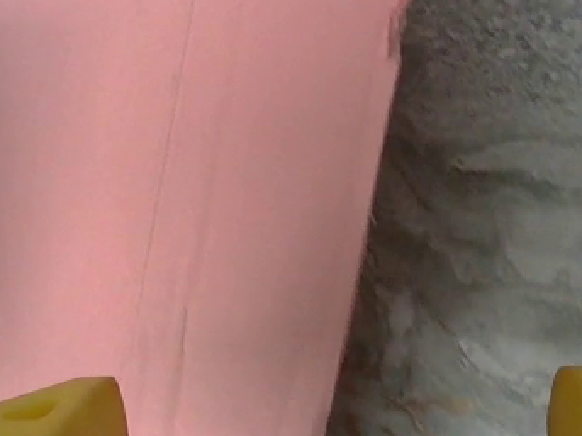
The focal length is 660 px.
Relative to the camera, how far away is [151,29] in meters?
0.126

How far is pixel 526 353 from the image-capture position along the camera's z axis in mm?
124

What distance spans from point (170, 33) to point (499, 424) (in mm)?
97

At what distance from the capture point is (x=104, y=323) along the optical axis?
0.452 ft

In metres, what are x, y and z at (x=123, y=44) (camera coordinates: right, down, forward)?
(-0.033, -0.035, 0.132)

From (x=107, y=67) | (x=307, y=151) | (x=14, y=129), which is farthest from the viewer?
(x=14, y=129)

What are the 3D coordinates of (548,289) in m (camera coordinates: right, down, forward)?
(0.047, 0.013, 0.121)

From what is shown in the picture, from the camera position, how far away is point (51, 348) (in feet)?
0.492

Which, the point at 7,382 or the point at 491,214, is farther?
the point at 7,382

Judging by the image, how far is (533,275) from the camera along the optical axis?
0.123m

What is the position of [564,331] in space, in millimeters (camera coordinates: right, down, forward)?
(49, 21, 119)

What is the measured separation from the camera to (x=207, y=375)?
0.122 m

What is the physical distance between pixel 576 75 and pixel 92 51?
96mm

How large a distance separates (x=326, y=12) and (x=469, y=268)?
58 millimetres

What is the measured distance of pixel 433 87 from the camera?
0.134m

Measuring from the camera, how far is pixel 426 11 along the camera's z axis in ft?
0.443

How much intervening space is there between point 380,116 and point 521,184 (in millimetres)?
37

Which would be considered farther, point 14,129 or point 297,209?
point 14,129

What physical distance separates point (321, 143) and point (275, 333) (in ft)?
0.108

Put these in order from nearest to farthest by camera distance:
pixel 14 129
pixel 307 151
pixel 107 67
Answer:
pixel 307 151 < pixel 107 67 < pixel 14 129

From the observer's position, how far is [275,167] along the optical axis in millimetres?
112

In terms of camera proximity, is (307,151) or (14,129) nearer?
(307,151)
